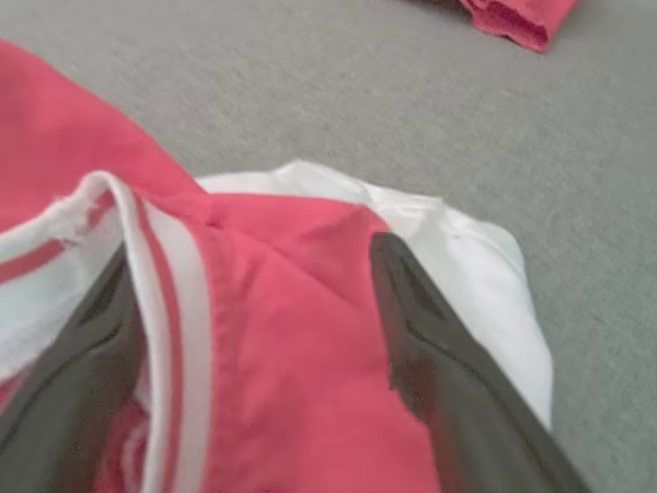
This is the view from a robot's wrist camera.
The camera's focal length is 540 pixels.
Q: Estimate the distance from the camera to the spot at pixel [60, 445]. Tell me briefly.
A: Looks like 6.3 cm.
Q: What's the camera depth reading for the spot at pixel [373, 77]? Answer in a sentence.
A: It's roughly 24.6 cm from the lens.
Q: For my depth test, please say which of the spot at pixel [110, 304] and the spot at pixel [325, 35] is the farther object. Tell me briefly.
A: The spot at pixel [325, 35].
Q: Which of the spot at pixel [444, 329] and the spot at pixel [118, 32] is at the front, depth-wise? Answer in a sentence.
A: The spot at pixel [444, 329] is the nearer one.
